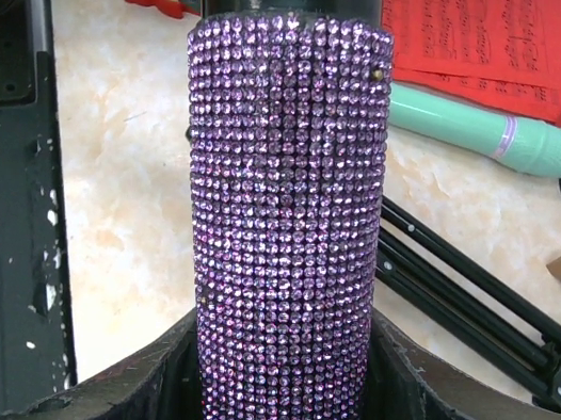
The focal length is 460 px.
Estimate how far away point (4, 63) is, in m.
0.363
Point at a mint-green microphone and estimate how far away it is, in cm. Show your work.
Position in the image: (522, 142)
Opposite edges: (477, 152), (488, 111)
Apparent span = √((488 - 477)² + (152 - 111)²) = 42 px
Physical span ≈ 3.5 cm
Distance from the camera = focal length × physical span / apparent span = 460 × 3.5 / 42 = 38.3 cm
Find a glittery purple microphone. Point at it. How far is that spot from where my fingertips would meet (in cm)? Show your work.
Where the fingertips would meet: at (288, 318), depth ≈ 14.9 cm
Glittery purple microphone: at (289, 62), depth ≈ 8.0 cm
Ahead = object depth - fingertip depth = 8.0 - 14.9 = -6.9 cm
Right of the fingertips ≈ 0.2 cm
Down from the fingertips ≈ -5.4 cm
Straight-line distance = √(ahead² + right² + down²) = √((-6.9)² + 0.2² + (-5.4)²) = 8.8 cm
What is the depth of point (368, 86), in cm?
8.7
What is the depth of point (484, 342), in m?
0.314
